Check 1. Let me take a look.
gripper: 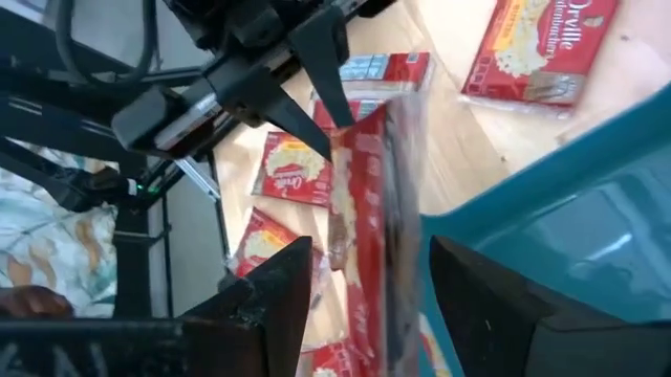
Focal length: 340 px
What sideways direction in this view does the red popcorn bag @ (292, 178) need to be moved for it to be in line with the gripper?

right

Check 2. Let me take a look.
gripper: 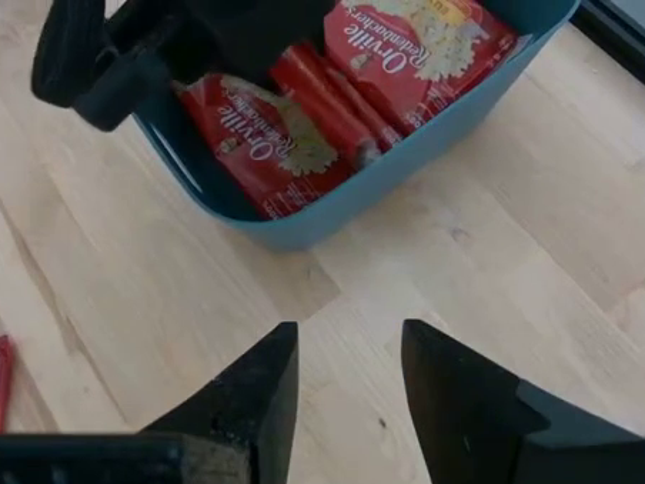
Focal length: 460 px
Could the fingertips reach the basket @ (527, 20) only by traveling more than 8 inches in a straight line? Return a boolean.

true

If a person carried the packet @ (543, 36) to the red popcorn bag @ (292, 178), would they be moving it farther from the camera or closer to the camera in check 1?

farther

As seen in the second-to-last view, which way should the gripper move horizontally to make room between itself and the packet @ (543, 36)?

left

